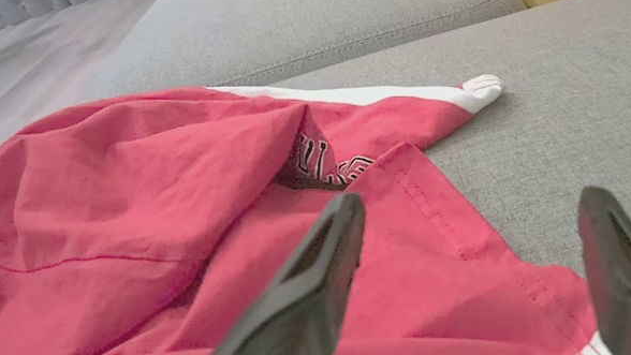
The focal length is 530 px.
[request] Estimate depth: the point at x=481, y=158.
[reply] 10in
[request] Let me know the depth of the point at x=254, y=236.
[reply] 8in
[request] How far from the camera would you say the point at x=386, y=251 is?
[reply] 8in
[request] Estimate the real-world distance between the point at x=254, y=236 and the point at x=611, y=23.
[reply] 11in
